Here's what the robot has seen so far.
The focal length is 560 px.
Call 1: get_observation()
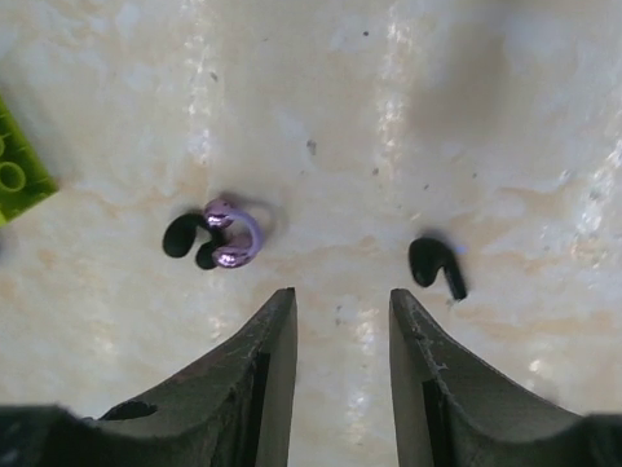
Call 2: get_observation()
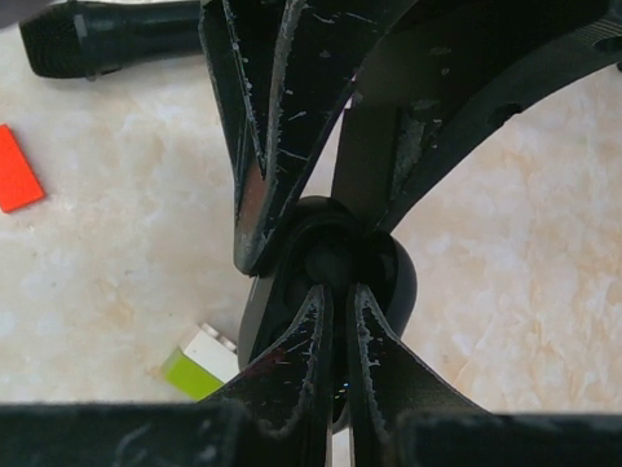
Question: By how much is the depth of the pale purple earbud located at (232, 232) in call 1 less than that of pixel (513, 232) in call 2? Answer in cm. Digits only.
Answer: 25.2

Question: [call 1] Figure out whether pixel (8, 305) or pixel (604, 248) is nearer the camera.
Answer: pixel (604, 248)

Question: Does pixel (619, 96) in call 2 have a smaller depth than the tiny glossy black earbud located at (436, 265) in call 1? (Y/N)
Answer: N

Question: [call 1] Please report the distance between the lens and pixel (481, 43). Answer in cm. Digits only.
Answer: 17.0

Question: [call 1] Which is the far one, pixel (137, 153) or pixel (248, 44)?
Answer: pixel (137, 153)

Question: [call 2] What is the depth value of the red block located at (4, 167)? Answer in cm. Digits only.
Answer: 35.9

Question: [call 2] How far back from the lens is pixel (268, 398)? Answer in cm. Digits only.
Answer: 7.9

